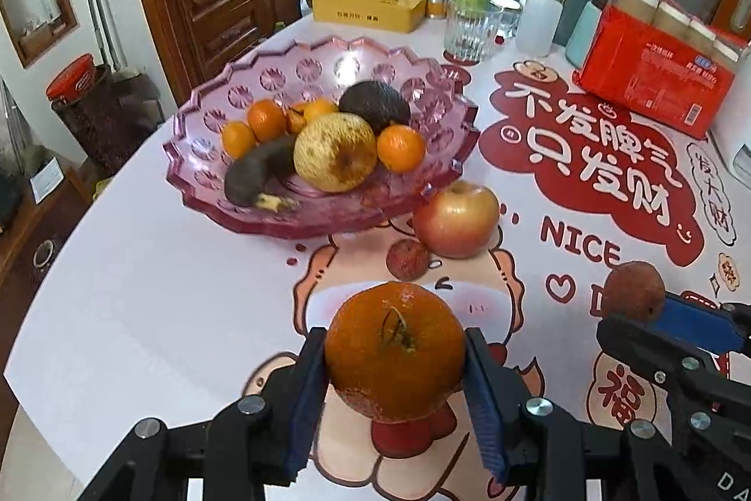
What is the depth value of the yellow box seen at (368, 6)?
0.488 m
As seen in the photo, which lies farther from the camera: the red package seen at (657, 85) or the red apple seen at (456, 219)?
the red package
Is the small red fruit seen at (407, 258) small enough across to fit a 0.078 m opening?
yes
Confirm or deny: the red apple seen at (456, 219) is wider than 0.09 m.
no
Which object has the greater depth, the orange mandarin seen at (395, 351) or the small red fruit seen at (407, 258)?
the small red fruit
